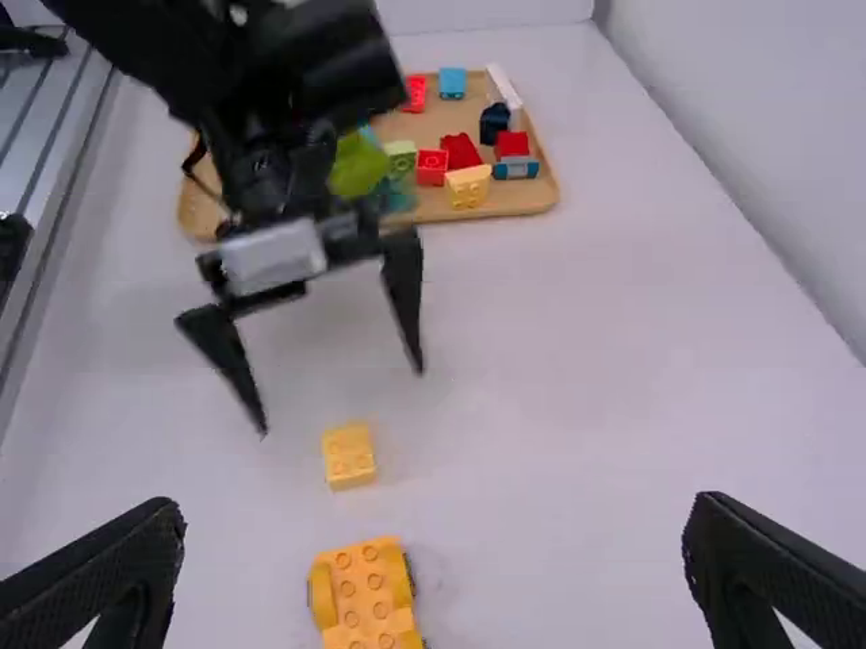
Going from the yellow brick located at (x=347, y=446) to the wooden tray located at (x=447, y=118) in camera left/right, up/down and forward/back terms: 7.4 centimetres to the right, 33.0 centimetres up and 26.8 centimetres forward.
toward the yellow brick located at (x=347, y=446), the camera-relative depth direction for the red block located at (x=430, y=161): closer
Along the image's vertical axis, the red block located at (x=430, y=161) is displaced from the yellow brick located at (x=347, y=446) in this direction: up.
